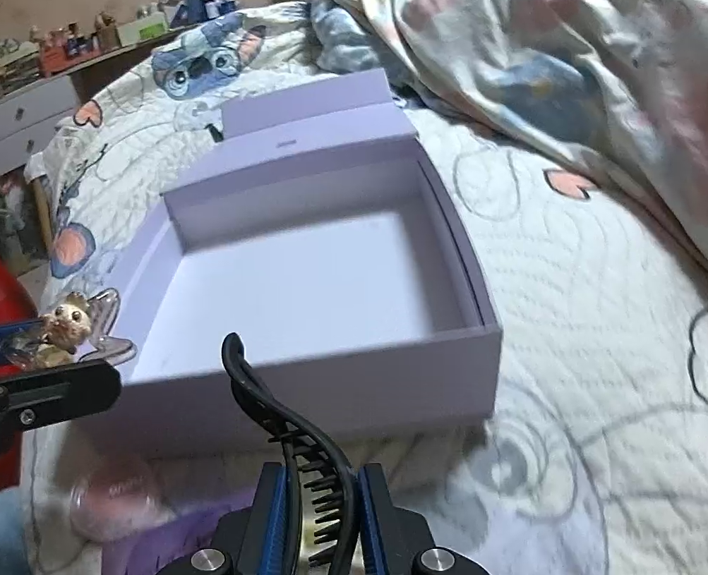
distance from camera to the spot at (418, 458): 19 cm
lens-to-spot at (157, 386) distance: 17 cm
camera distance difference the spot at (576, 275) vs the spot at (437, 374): 10 cm
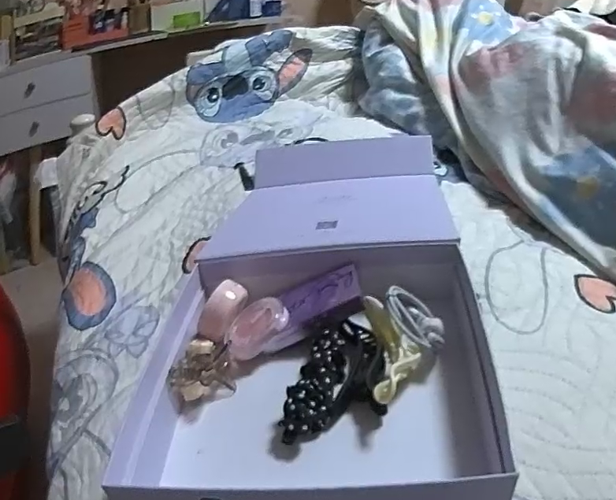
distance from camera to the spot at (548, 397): 30 cm
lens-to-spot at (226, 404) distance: 34 cm
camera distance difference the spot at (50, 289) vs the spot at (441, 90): 72 cm
